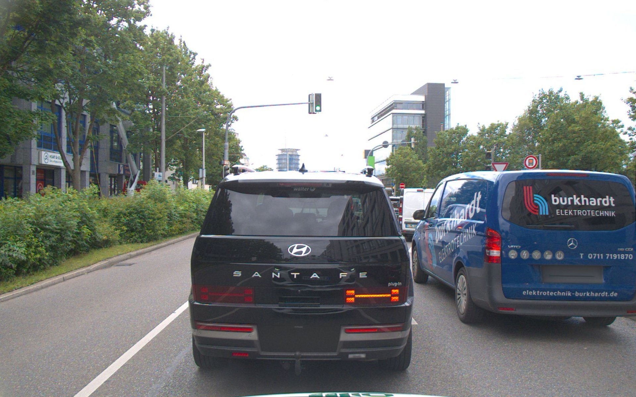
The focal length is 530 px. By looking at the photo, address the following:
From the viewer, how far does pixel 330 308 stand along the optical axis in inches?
151

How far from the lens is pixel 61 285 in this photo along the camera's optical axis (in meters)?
10.0

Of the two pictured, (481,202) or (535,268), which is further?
(481,202)

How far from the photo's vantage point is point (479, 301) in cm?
630

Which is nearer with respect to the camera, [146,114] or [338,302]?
[338,302]

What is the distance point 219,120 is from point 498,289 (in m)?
43.9

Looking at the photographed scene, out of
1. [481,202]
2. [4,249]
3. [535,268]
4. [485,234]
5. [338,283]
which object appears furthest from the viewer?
[4,249]

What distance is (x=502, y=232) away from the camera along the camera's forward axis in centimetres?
577

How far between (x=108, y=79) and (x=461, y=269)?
23430 mm

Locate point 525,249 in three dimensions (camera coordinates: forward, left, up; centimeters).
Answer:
(566, -214, -55)

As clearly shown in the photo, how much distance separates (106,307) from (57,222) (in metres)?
4.33

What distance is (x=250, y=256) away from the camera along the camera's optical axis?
3800 mm

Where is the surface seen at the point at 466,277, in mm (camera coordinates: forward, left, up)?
(6830, -1827, -1005)

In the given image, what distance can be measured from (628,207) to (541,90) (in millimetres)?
61821

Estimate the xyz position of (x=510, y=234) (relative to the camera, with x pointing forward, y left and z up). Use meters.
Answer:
(5.71, -2.00, -0.40)

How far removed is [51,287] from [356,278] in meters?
7.84

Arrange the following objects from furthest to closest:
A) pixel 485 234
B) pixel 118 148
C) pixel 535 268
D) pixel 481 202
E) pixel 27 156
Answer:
pixel 118 148
pixel 27 156
pixel 481 202
pixel 485 234
pixel 535 268

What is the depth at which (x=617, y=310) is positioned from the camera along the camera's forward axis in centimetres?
562

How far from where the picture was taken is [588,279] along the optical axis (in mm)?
5763

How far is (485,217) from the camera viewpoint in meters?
6.41

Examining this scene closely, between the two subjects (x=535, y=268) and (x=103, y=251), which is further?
(x=103, y=251)

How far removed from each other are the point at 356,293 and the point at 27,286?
25.3ft

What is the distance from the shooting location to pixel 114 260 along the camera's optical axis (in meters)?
12.9
